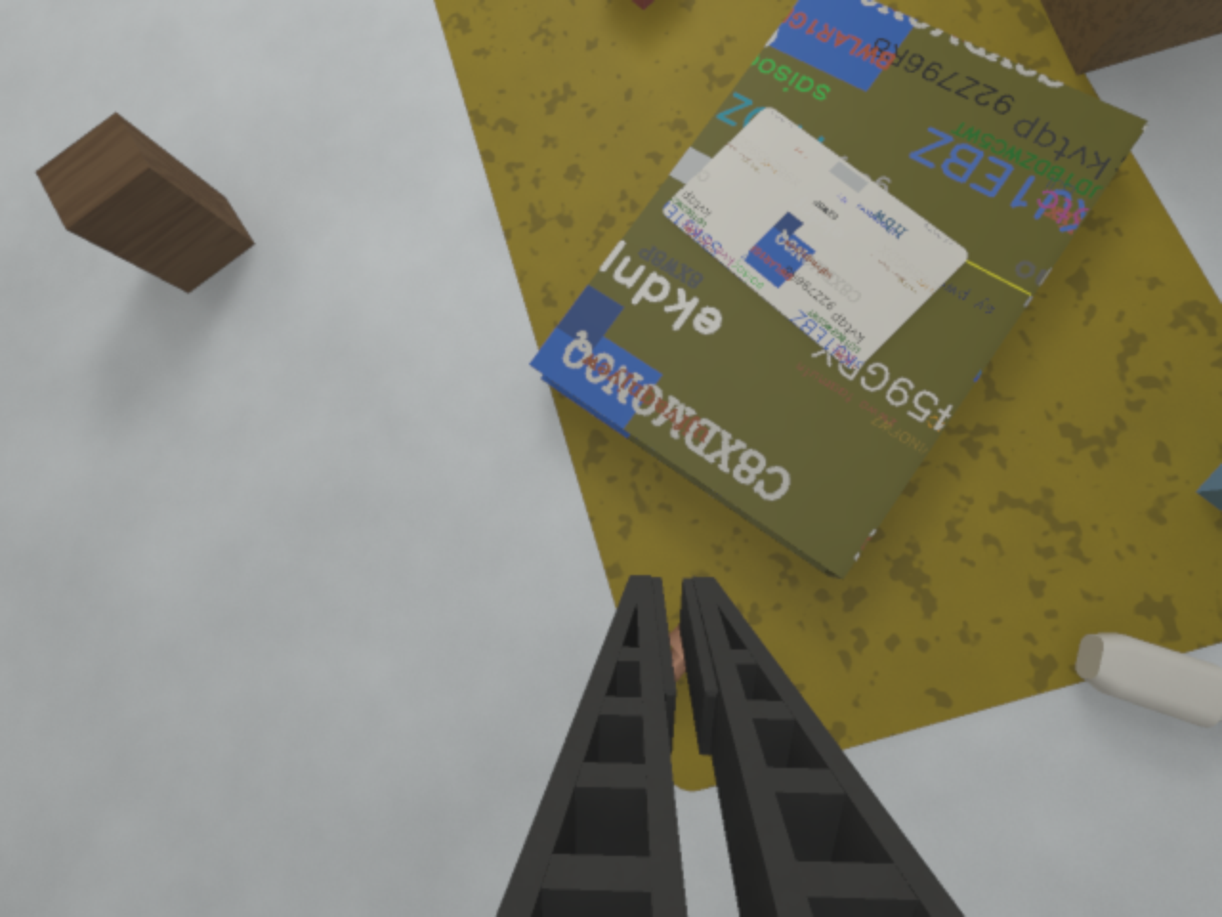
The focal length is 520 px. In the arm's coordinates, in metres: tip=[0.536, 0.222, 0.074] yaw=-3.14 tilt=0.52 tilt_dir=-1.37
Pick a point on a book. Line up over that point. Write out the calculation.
Book: at (757, 367)
Where the gripper would land: (673, 576)
Gap right in the image ≈ 0.027 m
Gap up in the image ≈ 0.068 m
Image right, in the arm's axes = (cos(yaw), sin(yaw)) = (cos(-3.14), sin(-3.14)) = (-1.000, -0.002)
Image up, in the arm's axes = (-sin(yaw), cos(yaw)) = (0.002, -1.000)
Move = gap right × image right + gap up × image up = 0.027 × (-1.000, -0.002) + 0.068 × (0.002, -1.000) = (-0.027, -0.068) m
Target = tip + move = (0.536, 0.222) + (-0.027, -0.068) = (0.509, 0.154) m
Distance to move = √((-0.027)² + (-0.068)²) = 0.073 m
Lined up to begin with (within 0.02 m)? 0.073 ≥ 0.02, so no
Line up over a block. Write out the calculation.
Block: at (144, 205)
Where the gripper would land: (673, 576)
Gap right in the image ≈ -0.186 m
Gap up in the image ≈ 0.124 m
Image right, in the arm's axes = (cos(yaw), sin(yaw)) = (cos(-3.14), sin(-3.14)) = (-1.000, -0.002)
Image up, in the arm's axes = (-sin(yaw), cos(yaw)) = (0.002, -1.000)
Move = gap right × image right + gap up × image up = -0.186 × (-1.000, -0.002) + 0.124 × (0.002, -1.000) = (0.186, -0.124) m
Target = tip + move = (0.536, 0.222) + (0.186, -0.124) = (0.722, 0.098) m
Distance to move = √(0.186² + (-0.124)²) = 0.224 m
Lined up to begin with (within 0.02 m)? 0.224 ≥ 0.02, so no
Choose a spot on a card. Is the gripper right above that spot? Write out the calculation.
Card: at (814, 237)
Where the gripper would land: (673, 576)
Gap right in the image ≈ 0.046 m
Gap up in the image ≈ 0.112 m
Image right, in the arm's axes = (cos(yaw), sin(yaw)) = (cos(-3.14), sin(-3.14)) = (-1.000, -0.002)
Image up, in the arm's axes = (-sin(yaw), cos(yaw)) = (0.002, -1.000)
Move = gap right × image right + gap up × image up = 0.046 × (-1.000, -0.002) + 0.112 × (0.002, -1.000) = (-0.046, -0.112) m
Target = tip + move = (0.536, 0.222) + (-0.046, -0.112) = (0.490, 0.110) m
Distance to move = √((-0.046)² + (-0.112)²) = 0.121 m
Lined up (within 0.02 m)? 0.121 ≥ 0.02, so no
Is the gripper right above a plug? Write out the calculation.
Plug: at (1152, 677)
Where the gripper would land: (673, 576)
Gap right in the image ≈ 0.133 m
Gap up in the image ≈ -0.023 m
Image right, in the arm's axes = (cos(yaw), sin(yaw)) = (cos(-3.14), sin(-3.14)) = (-1.000, -0.002)
Image up, in the arm's axes = (-sin(yaw), cos(yaw)) = (0.002, -1.000)
Move = gap right × image right + gap up × image up = 0.133 × (-1.000, -0.002) + (-0.023) × (0.002, -1.000) = (-0.133, 0.023) m
Target = tip + move = (0.536, 0.222) + (-0.133, 0.023) = (0.403, 0.245) m
Distance to move = √((-0.133)² + 0.023²) = 0.135 m
Lined up (within 0.02 m)? 0.135 ≥ 0.02, so no
